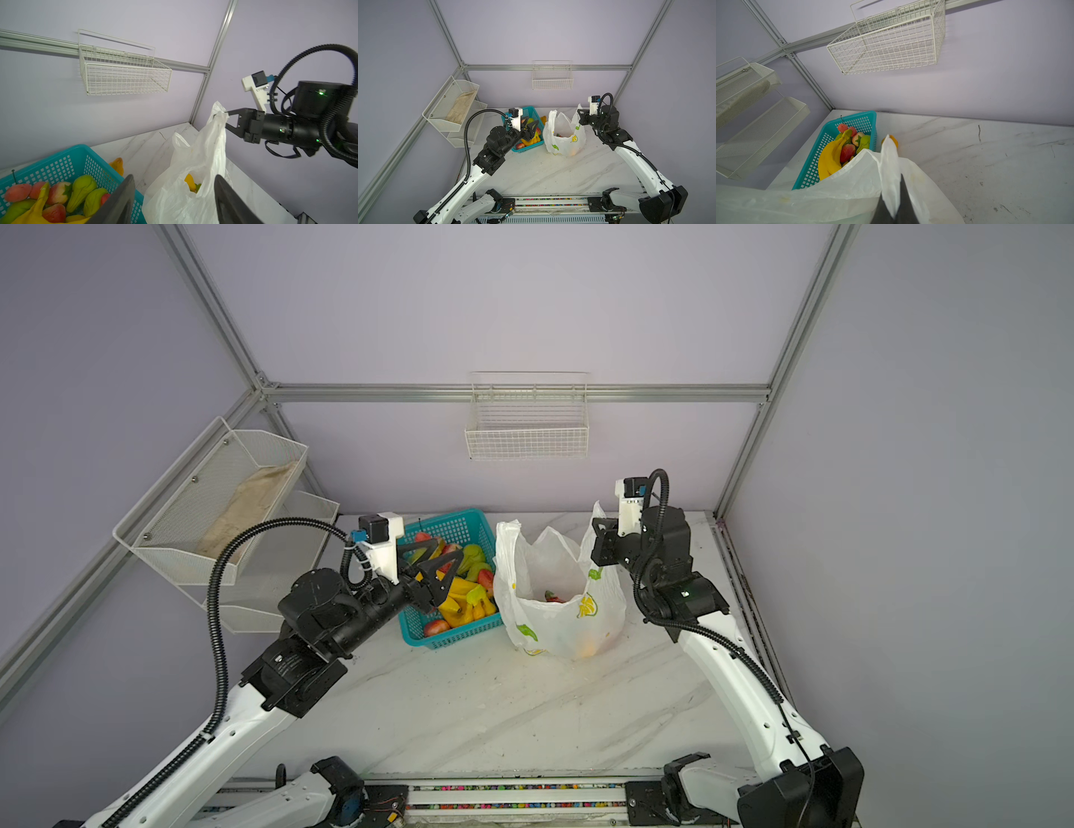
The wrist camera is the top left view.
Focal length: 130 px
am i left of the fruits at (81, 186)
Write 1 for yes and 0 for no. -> 0
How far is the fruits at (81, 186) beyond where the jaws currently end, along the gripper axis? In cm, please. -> I'd say 18cm.
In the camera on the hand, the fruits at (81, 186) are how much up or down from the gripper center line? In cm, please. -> Roughly 27cm down.
